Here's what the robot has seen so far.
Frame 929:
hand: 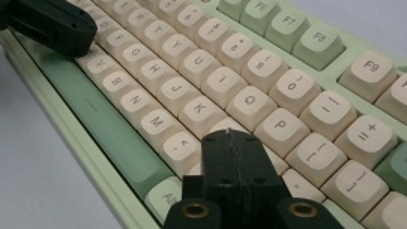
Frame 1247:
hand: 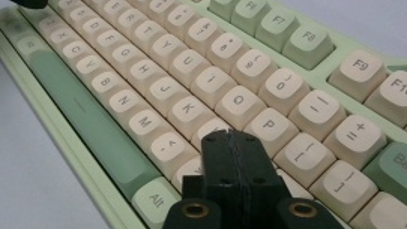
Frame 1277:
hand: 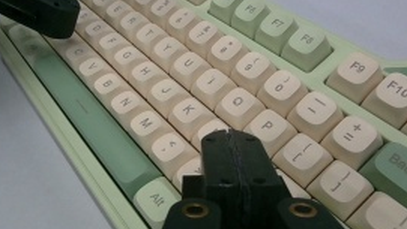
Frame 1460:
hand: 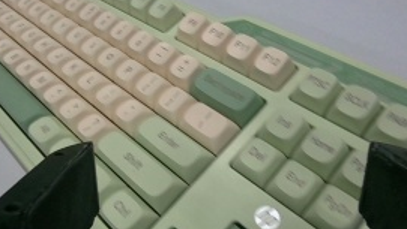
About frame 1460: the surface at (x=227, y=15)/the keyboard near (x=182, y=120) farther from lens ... The surface at (x=227, y=15)
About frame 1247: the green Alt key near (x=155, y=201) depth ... 5 in
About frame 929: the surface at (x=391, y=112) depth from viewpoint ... 5 in
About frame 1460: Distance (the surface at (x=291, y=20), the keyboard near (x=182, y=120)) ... 5 in
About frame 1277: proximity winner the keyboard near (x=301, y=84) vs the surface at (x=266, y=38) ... The keyboard near (x=301, y=84)
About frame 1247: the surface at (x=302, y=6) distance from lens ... 9 in
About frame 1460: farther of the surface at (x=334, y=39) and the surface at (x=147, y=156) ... The surface at (x=334, y=39)
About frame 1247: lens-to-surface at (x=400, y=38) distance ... 8 in
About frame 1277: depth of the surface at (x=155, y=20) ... 8 in
